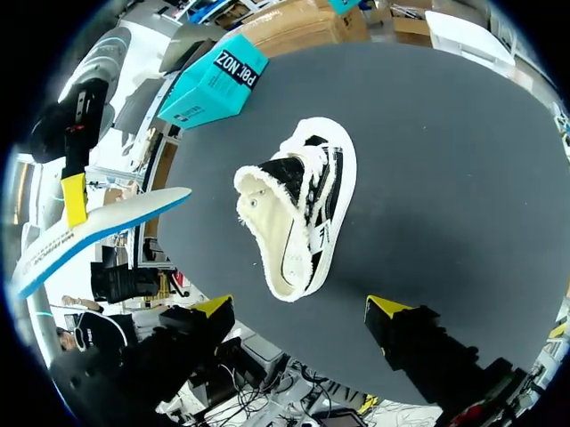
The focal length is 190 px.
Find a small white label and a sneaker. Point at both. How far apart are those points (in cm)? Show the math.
Small white label: pixel (319, 237), depth: about 21.2 cm
Sneaker: pixel (296, 196), depth: about 17.2 cm
Gap across the image: about 4.9 cm
Depth gap = 21.2 - 17.2 = 4.0 cm
Straight-line distance = sqrt(gap across the image^2 + depth gap^2) = sqrt(4.9^2 + 4.0^2) = 6.3 cm
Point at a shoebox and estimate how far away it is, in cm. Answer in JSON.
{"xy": [212, 89], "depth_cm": 30.9}
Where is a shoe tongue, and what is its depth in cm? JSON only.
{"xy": [288, 171], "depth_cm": 18.4}
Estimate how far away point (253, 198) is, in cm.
21.8
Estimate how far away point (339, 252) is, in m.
0.253
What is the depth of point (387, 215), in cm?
22.6
